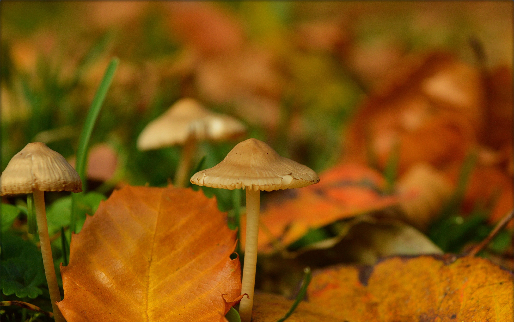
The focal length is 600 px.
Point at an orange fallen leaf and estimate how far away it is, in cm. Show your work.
Position in the image: (323, 205)
Opposite edges: (241, 239), (383, 179)
Size in pixels = √((383 − 241)² + (239 − 179)²) = 154 px
True size ≈ 5.0 cm
Depth = focal length × true size / size in pixels = 600 × 5.0 / 154 = 19.5 cm
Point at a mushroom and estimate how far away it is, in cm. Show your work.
Position in the image: (187, 132)
Opposite edges: (137, 145), (238, 120)
Size in pixels = √((238 − 137)² + (145 − 120)²) = 104 px
True size ≈ 3.6 cm
Depth = focal length × true size / size in pixels = 600 × 3.6 / 104 = 20.8 cm
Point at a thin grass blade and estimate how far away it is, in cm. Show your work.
Position in the image: (88, 133)
Opposite edges: (71, 231), (111, 59)
Size in pixels = √((111 − 71)² + (231 − 59)²) = 177 px
True size ≈ 4.4 cm
Depth = focal length × true size / size in pixels = 600 × 4.4 / 177 = 14.9 cm
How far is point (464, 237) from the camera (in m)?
0.183
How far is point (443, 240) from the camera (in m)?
0.180
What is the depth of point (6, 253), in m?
0.135
